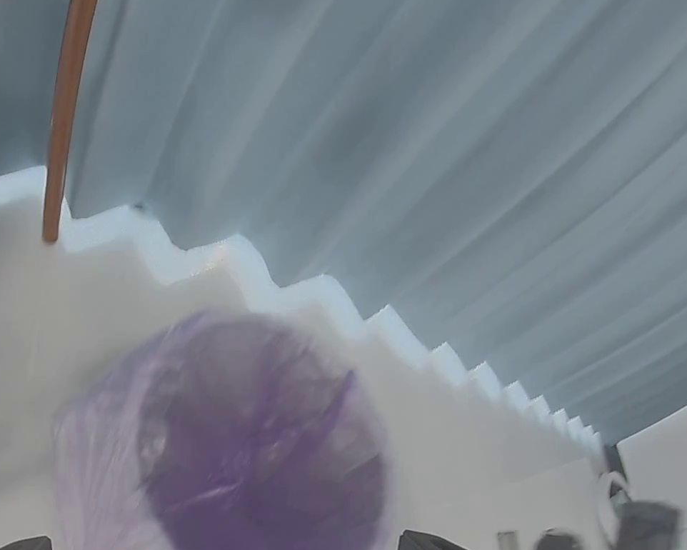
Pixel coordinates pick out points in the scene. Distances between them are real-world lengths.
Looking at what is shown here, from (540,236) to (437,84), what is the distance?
400 mm

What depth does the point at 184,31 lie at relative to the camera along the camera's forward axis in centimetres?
41.5

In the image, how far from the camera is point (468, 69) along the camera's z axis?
1.736 feet

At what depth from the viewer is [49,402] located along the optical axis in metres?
0.324

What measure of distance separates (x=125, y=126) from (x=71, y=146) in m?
0.082

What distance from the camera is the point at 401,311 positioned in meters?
0.845

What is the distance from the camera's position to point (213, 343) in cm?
33.3

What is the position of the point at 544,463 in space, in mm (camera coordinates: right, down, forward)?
(686, 551, 1094)

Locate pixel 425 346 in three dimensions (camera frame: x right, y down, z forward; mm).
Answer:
(215, 176, 979)

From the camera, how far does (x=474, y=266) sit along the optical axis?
2.878 feet

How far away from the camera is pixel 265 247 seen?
2.290 feet

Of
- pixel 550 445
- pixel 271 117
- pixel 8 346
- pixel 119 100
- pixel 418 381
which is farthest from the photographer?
pixel 550 445

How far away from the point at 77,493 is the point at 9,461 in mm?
88

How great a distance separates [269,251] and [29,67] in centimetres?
50.0

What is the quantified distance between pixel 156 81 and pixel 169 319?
0.349m

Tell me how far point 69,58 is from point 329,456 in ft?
1.723

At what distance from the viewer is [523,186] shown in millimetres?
673

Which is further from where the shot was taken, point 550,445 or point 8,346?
point 550,445

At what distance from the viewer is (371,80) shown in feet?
1.857

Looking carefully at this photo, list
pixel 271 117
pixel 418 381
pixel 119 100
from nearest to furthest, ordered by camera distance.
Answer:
1. pixel 119 100
2. pixel 271 117
3. pixel 418 381

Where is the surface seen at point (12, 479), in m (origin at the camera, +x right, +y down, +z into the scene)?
(-0.338, 0.207, 0.242)

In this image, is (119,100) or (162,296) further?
(162,296)

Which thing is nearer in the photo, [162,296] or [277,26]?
[277,26]
